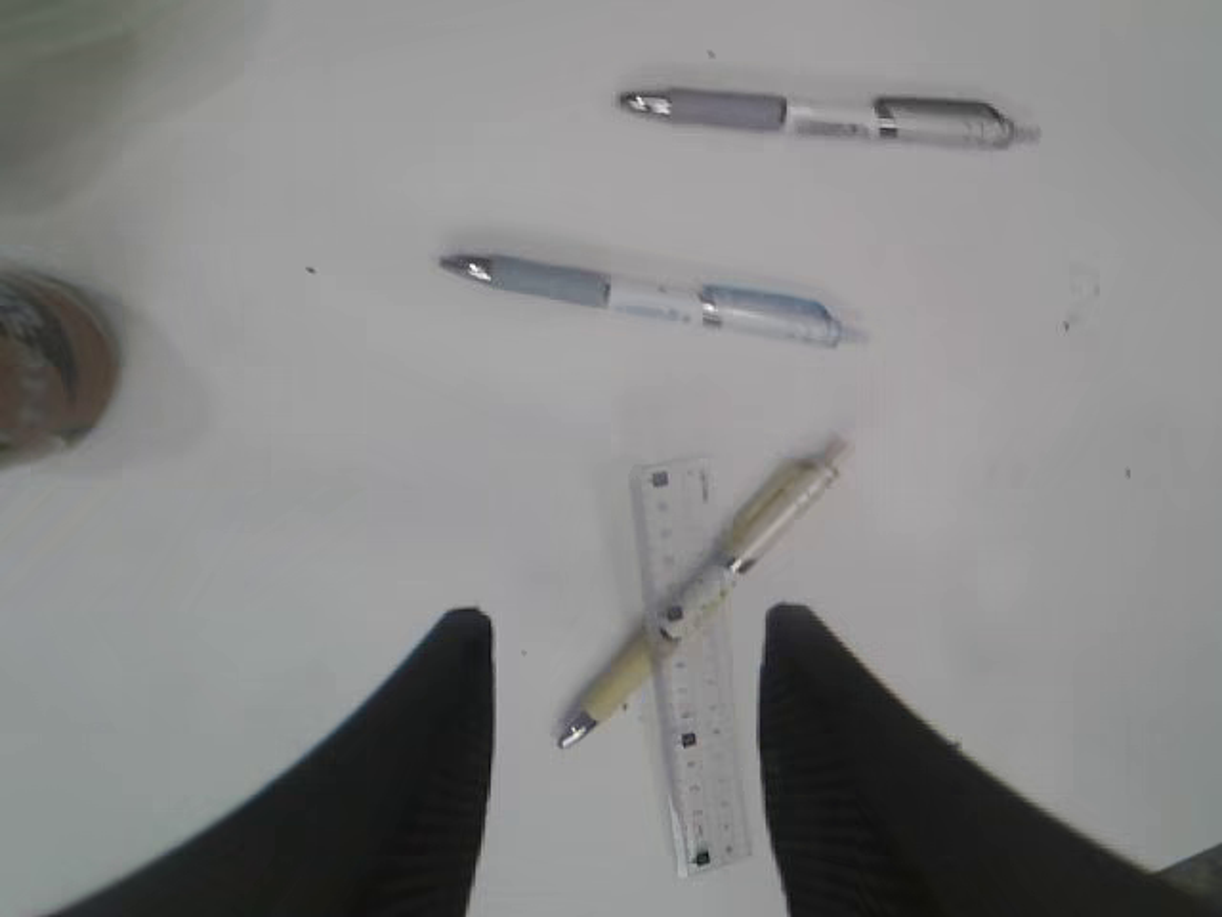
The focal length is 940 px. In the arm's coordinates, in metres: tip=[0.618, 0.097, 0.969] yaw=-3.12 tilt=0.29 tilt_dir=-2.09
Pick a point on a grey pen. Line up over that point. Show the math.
Grey pen: pixel (944, 123)
Spot straight below the gripper: (528, 446)
Error right in the image ≈ 0.141 m
Error up in the image ≈ 0.112 m
Image right, in the arm's axes = (cos(yaw), sin(yaw)) = (cos(-3.12), sin(-3.12)) = (-1.000, -0.022)
Image up, in the arm's axes = (-sin(yaw), cos(yaw)) = (0.022, -1.000)
Move = error right · image right + error up · image up = 0.141 · (-1.000, -0.022) + 0.112 · (0.022, -1.000) = (-0.139, -0.115) m
New position = tip + move = (0.618, 0.097) + (-0.139, -0.115) = (0.479, -0.018) m
Length of the move = √((-0.139)² + (-0.115)²) = 0.180 m
Already lined up (within 0.02 m)? 0.180 ≥ 0.02, so no
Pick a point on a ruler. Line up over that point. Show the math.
Ruler: pixel (673, 491)
Spot straight below the gripper: (528, 446)
Error right in the image ≈ 0.049 m
Error up in the image ≈ -0.014 m
Image right, in the arm's axes = (cos(yaw), sin(yaw)) = (cos(-3.12), sin(-3.12)) = (-1.000, -0.022)
Image up, in the arm's axes = (-sin(yaw), cos(yaw)) = (0.022, -1.000)
Move = error right · image right + error up · image up = 0.049 · (-1.000, -0.022) + (-0.014) · (0.022, -1.000) = (-0.049, 0.013) m
New position = tip + move = (0.618, 0.097) + (-0.049, 0.013) = (0.569, 0.110) m
Length of the move = √((-0.049)² + 0.013²) = 0.051 m
Already lined up (within 0.02 m)? 0.051 ≥ 0.02, so no
